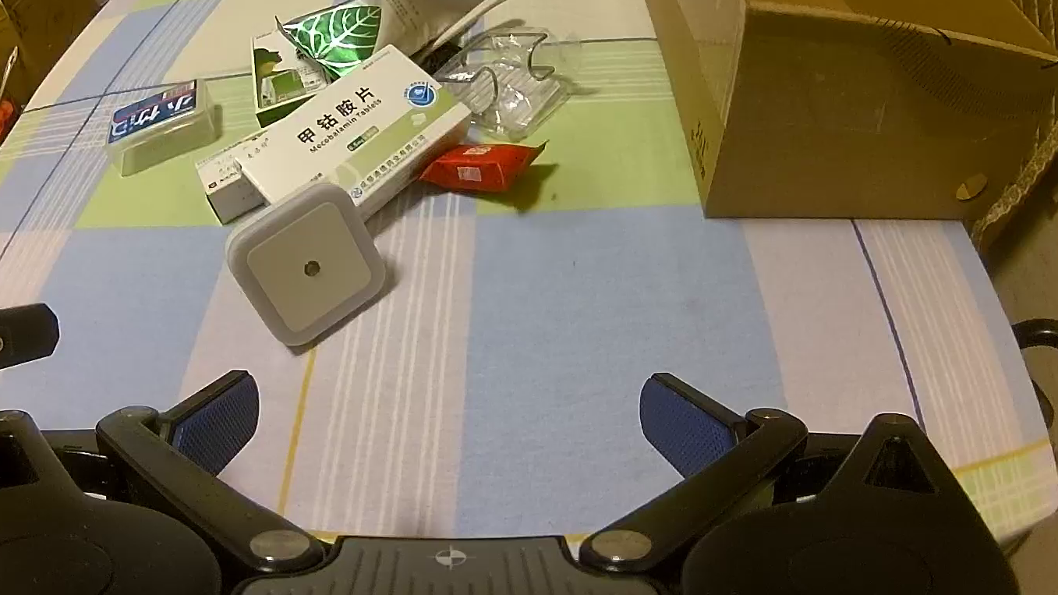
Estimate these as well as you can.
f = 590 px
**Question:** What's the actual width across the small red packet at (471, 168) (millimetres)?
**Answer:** ~27 millimetres.

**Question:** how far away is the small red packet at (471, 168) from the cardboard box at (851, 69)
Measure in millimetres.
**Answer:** ~200 millimetres.

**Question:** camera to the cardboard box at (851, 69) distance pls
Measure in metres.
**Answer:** ~0.204 metres.

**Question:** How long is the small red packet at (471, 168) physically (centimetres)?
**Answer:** ~5.6 centimetres.

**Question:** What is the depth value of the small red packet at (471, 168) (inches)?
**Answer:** ~12.2 inches.

